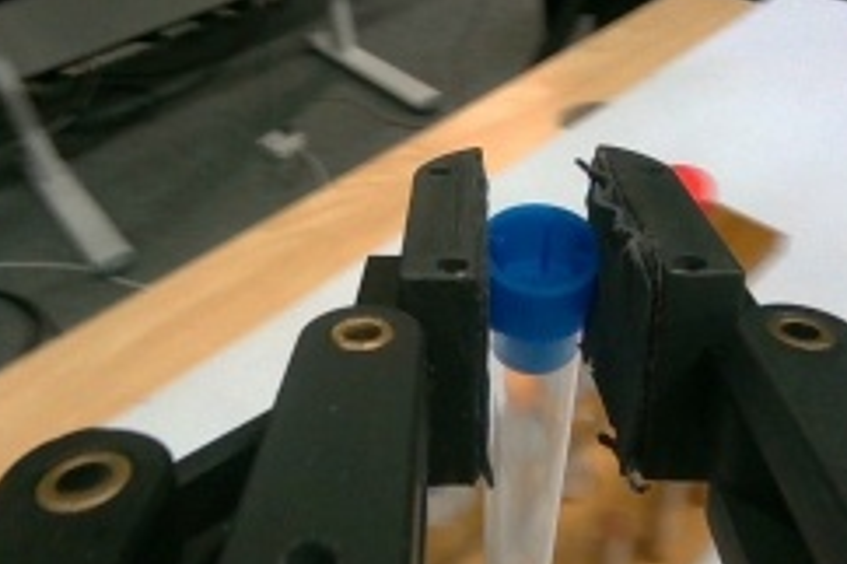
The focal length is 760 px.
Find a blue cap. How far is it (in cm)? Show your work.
Pixel: (544, 253)
Edge pixels: (541, 204), (547, 368)
Span in pixels = √((547 − 541)² + (368 − 204)²) = 164 px
Real span ≈ 2.1 cm
Distance from the camera = focal length × real span ÷ span in pixels = 760 × 2.1 ÷ 164 = 9.7 cm
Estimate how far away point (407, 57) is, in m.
1.96
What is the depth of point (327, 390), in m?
0.06
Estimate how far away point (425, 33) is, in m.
2.06
